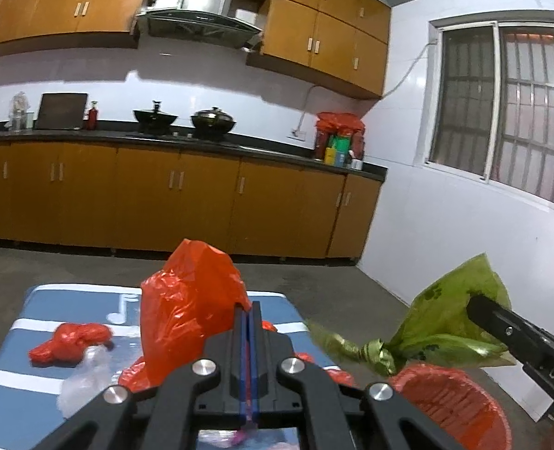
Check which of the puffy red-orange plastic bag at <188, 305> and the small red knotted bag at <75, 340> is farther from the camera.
The small red knotted bag is more distant.
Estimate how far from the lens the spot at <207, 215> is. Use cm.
Its depth is about 175.7cm.
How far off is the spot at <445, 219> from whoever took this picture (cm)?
163.4cm, roughly.
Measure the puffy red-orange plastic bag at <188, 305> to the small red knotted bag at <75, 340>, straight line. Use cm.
My estimate is 32.6cm.
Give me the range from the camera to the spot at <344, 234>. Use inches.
Somewhere near 87.4in.
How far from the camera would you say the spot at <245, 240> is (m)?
Close to 1.918m.
